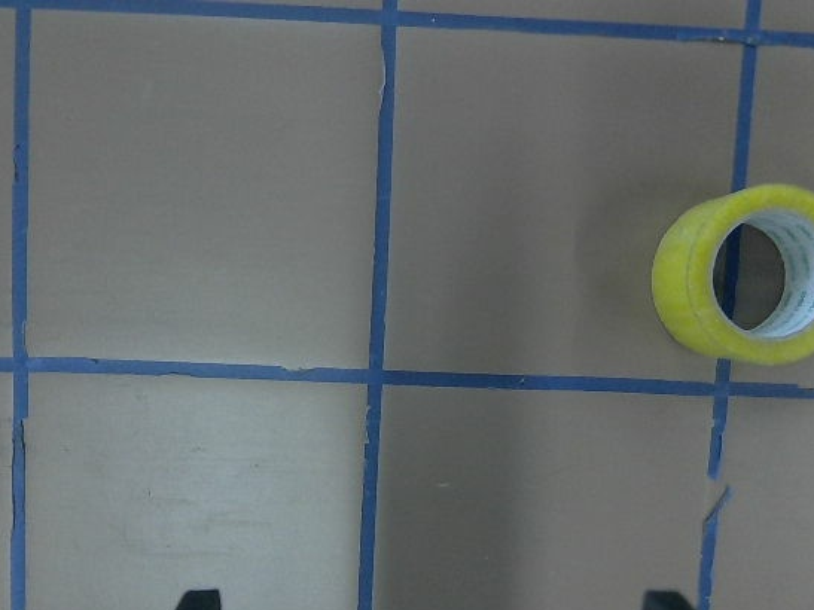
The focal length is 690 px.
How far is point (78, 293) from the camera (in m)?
0.47
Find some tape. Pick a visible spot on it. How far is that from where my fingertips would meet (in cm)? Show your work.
Where the fingertips would meet: pixel (426, 607), depth ~ 16.0 cm
Tape: pixel (680, 274), depth ~ 43.3 cm
Ahead = object depth - fingertip depth = 43.3 - 16.0 = 27.3 cm
Right of the fingertips ~ 18.1 cm
Down from the fingertips ~ -11.1 cm
Distance = sqrt(ahead**2 + right**2 + down**2) = sqrt(27.3**2 + 18.1**2 + (-11.1)**2) = 34.6 cm
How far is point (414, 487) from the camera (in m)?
0.48
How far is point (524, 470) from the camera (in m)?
0.48
